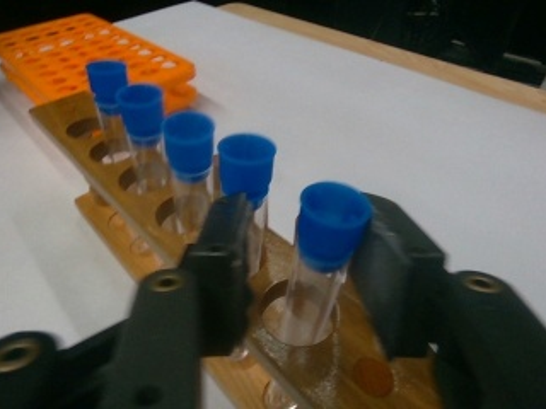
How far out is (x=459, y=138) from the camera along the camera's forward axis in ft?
1.069

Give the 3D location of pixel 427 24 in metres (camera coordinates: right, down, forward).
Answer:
(0.718, -0.840, 1.734)

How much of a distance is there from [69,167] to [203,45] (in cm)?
28.1

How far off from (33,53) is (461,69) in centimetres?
49.6

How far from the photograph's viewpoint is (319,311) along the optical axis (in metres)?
0.084

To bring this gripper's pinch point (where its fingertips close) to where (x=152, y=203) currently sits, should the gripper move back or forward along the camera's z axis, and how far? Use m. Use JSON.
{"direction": "forward", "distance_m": 0.035}

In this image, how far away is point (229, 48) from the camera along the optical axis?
1.616ft

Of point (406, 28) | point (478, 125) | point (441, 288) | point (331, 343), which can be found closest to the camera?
point (441, 288)

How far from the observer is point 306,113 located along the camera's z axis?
0.363 meters

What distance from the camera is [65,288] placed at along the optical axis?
0.716 feet

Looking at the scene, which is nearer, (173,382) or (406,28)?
(173,382)

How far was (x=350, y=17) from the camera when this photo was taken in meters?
1.527

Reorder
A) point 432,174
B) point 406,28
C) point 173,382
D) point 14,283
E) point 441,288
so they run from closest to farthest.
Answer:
point 173,382 < point 441,288 < point 14,283 < point 432,174 < point 406,28

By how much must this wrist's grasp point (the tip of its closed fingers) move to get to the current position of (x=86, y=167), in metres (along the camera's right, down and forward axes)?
(-0.091, -0.023, 0.054)

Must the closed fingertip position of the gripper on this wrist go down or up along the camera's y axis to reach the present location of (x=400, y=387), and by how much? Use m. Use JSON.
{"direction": "down", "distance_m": 0.033}

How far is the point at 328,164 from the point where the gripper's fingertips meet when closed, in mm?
198

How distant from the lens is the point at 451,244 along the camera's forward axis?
0.239 metres

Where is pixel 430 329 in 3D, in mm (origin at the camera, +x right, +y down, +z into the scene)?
(30, 24, 71)

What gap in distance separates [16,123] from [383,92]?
373 millimetres

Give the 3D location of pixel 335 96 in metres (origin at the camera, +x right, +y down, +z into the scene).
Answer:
(0.065, -0.113, 0.388)

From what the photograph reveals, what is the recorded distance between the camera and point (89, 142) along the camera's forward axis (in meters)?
0.180

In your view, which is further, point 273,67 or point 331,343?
point 273,67

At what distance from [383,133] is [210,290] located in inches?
11.61

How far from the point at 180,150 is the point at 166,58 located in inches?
11.52

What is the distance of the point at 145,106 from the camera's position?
0.413ft

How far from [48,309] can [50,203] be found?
0.319 feet

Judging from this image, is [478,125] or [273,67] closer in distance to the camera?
[478,125]
